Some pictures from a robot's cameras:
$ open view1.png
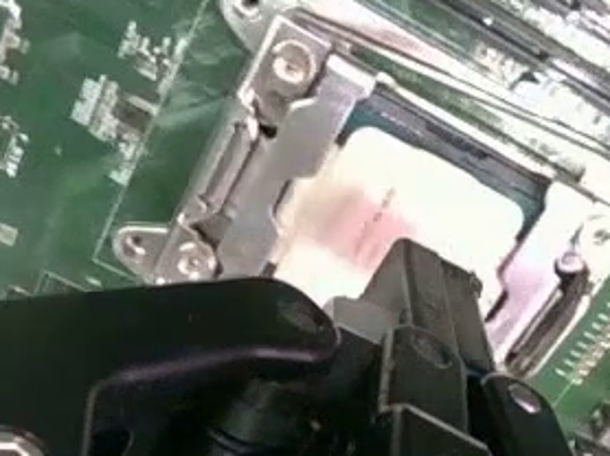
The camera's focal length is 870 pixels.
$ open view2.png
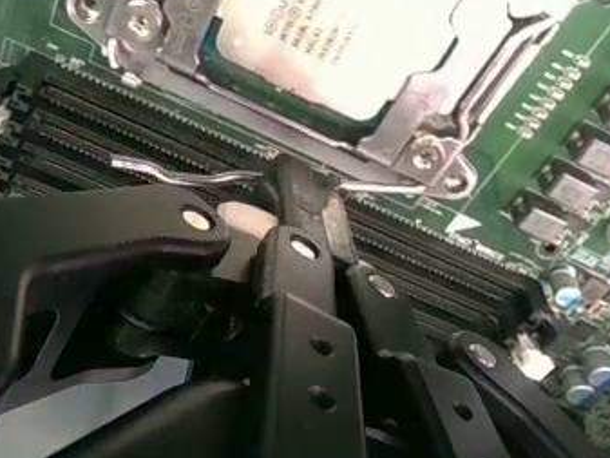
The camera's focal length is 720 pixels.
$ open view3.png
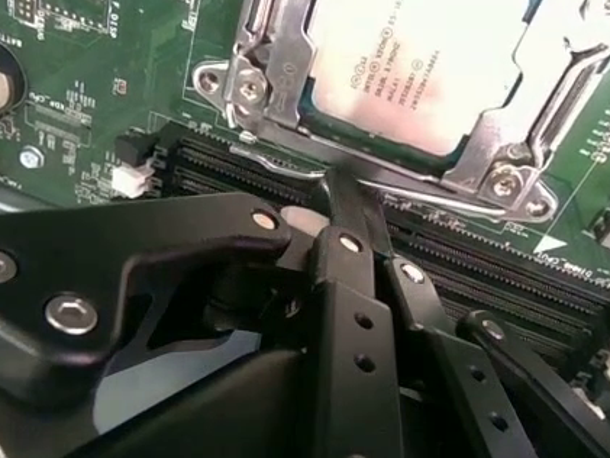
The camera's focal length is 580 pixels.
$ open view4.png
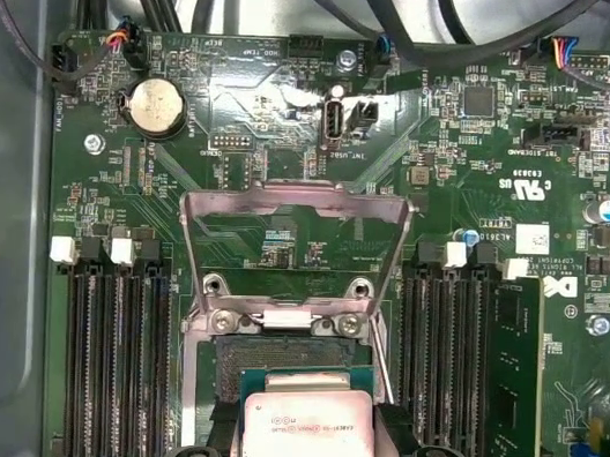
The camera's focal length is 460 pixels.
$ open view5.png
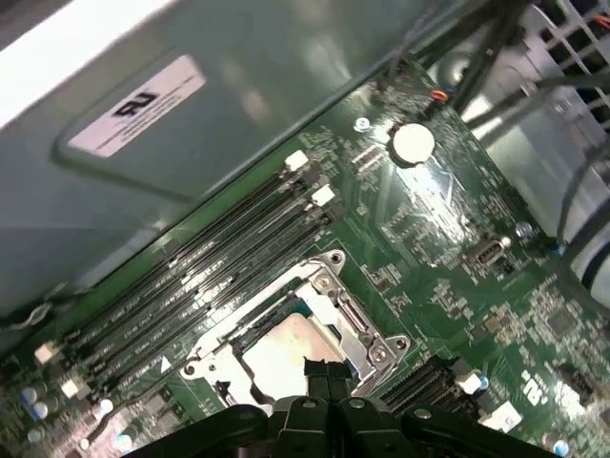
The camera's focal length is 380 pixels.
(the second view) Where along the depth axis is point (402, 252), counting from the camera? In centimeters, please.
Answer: Approximately 19.1 cm
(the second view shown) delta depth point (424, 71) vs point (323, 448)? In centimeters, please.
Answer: Approximately 7.8 cm
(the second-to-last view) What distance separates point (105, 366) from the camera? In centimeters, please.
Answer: Approximately 16.5 cm
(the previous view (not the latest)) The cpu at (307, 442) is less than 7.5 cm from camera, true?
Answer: Nope
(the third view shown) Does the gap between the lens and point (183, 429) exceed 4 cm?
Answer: Yep
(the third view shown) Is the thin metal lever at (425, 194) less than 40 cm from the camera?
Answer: Yep
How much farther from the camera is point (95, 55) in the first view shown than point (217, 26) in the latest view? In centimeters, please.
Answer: 10.1 cm
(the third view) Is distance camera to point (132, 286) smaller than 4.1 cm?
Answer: Nope
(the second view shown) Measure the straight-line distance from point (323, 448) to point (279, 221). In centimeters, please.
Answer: Approximately 6.8 cm
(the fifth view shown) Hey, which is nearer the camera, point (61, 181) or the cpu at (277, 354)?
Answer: Point (61, 181)
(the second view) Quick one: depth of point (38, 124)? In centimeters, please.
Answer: Approximately 16.8 cm
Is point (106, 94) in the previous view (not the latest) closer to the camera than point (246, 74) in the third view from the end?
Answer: Nope
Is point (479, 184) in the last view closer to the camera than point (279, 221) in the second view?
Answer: Nope
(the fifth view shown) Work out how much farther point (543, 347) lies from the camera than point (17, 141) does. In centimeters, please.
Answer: Approximately 13.5 cm
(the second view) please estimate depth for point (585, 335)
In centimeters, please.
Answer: Approximately 20.8 cm
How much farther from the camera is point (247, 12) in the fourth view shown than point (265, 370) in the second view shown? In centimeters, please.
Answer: 10.6 cm
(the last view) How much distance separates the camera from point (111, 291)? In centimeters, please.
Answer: Approximately 19.4 cm
